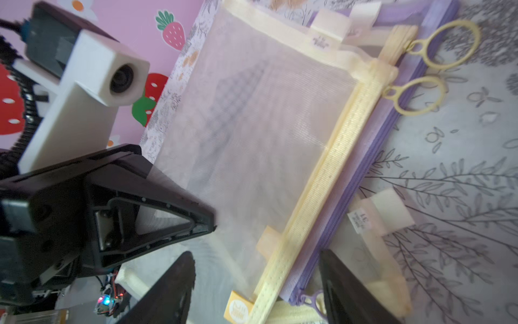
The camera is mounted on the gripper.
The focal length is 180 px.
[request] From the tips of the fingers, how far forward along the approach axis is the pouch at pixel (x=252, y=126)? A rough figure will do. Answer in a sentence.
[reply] The remaining forward travel before the fingers are even with the pouch at pixel (x=252, y=126) is 0.06 meters.
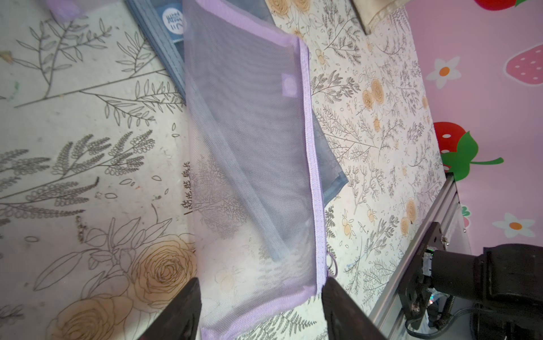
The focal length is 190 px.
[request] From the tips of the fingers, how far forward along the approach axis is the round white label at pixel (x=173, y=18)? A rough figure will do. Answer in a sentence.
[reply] The remaining forward travel before the fingers are even with the round white label at pixel (x=173, y=18) is 0.10 meters.
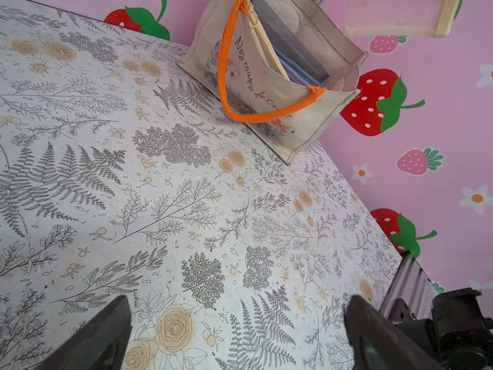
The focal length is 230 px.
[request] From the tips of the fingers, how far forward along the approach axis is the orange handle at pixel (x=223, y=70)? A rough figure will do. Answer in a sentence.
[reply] The remaining forward travel before the fingers are even with the orange handle at pixel (x=223, y=70) is 0.37 meters.
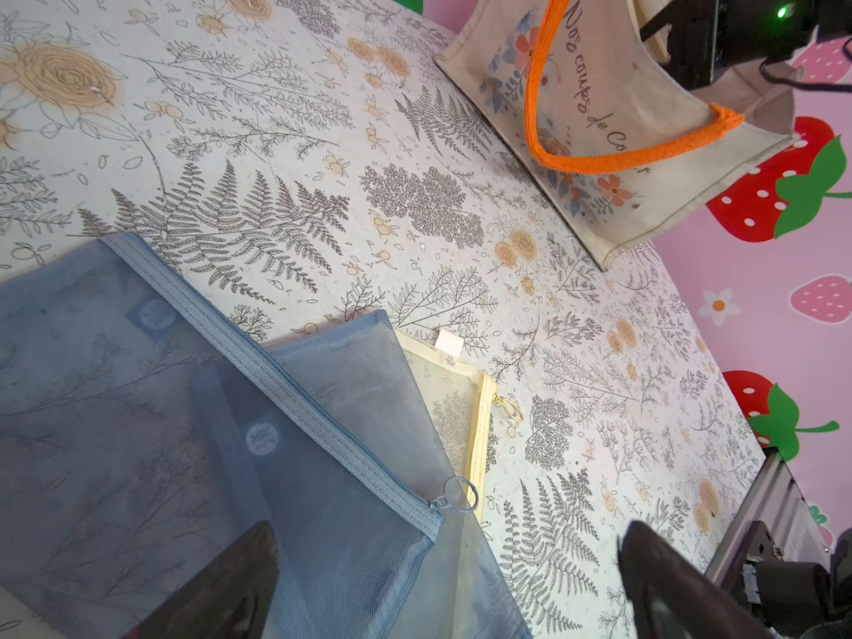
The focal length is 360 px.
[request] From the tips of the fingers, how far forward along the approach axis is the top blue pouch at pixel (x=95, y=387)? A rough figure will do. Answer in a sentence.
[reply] The remaining forward travel before the fingers are even with the top blue pouch at pixel (x=95, y=387) is 0.07 meters.
